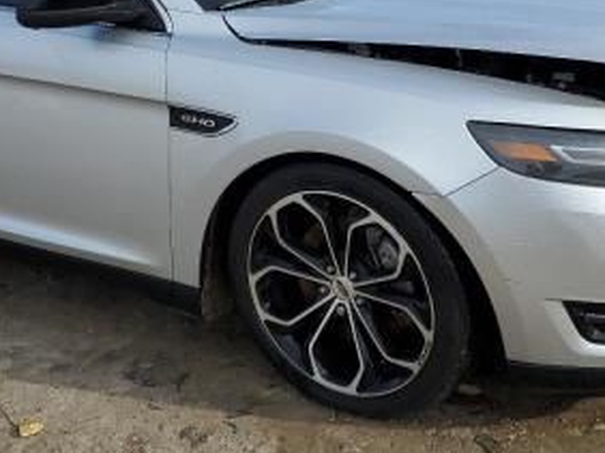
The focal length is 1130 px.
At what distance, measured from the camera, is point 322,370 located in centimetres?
327

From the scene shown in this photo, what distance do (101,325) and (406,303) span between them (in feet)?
4.41

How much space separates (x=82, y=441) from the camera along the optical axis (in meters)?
3.22

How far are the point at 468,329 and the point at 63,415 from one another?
49.1 inches

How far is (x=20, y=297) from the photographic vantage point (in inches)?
165

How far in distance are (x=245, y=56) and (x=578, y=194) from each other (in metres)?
0.97

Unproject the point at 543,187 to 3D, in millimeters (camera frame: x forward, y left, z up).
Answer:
(2684, -566, 93)

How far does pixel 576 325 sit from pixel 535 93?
0.57 m

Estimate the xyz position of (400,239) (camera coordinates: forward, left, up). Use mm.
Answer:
(2905, -248, -31)

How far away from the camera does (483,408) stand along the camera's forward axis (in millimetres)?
3257

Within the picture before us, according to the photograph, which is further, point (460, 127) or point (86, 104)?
point (86, 104)

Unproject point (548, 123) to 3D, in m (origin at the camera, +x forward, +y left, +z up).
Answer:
(2.70, -0.58, 0.25)

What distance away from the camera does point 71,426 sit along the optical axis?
10.8 feet

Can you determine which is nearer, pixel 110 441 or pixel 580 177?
pixel 580 177

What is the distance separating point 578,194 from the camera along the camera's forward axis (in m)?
2.67

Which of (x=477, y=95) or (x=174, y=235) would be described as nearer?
(x=477, y=95)

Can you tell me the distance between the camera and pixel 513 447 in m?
3.08

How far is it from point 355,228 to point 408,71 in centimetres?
44

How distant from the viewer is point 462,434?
3.14m

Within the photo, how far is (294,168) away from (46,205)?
987 millimetres

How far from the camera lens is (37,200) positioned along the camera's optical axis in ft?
11.8
